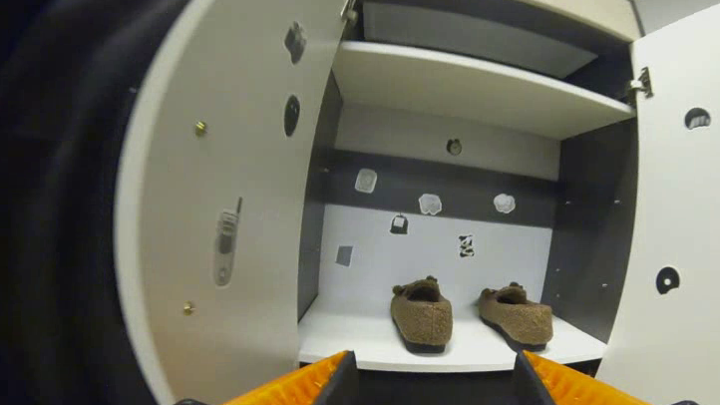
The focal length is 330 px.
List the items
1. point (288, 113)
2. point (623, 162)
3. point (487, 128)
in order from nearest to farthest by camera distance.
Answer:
point (288, 113), point (623, 162), point (487, 128)

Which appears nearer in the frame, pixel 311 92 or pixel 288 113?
pixel 288 113

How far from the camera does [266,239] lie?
0.253 metres

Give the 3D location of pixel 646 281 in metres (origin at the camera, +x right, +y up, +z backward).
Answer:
(0.379, -0.122, -0.288)

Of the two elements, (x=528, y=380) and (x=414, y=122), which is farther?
(x=414, y=122)

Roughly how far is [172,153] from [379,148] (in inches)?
20.46

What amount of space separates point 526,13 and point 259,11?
458 mm

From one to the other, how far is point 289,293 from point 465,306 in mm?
434

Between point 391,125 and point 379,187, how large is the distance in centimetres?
14.1

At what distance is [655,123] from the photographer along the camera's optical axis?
0.299 m

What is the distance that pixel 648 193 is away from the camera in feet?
1.025

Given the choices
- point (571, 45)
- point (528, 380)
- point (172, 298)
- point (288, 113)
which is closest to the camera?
point (528, 380)

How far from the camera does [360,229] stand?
621 mm

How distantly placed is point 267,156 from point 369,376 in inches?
21.18

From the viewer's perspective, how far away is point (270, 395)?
0.098 meters

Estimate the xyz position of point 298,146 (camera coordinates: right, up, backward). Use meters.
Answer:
(-0.062, 0.062, -0.308)

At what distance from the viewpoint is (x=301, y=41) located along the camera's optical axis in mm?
241

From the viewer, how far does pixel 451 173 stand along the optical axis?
23.91 inches

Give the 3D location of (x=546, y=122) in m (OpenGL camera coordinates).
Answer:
(0.342, 0.180, -0.509)

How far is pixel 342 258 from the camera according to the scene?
0.626 meters

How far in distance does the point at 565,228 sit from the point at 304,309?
1.738 ft

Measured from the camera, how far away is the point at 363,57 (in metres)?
0.405

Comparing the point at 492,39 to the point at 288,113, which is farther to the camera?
the point at 492,39
